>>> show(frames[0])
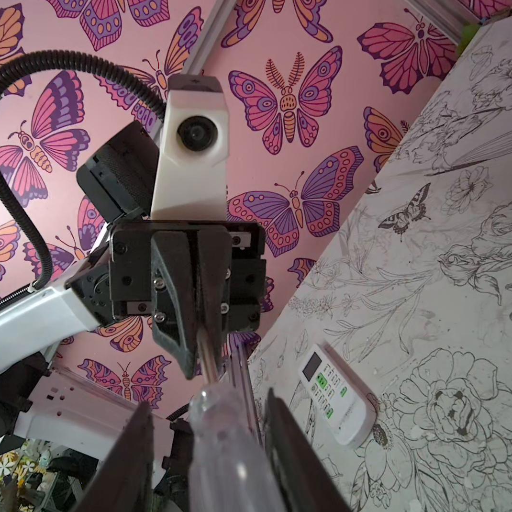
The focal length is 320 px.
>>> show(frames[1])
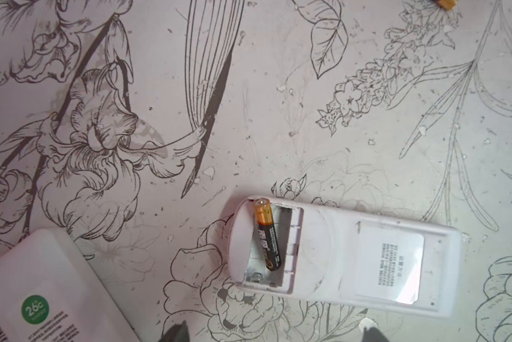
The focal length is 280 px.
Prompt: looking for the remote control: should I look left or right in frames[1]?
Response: right

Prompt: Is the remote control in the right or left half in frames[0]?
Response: right

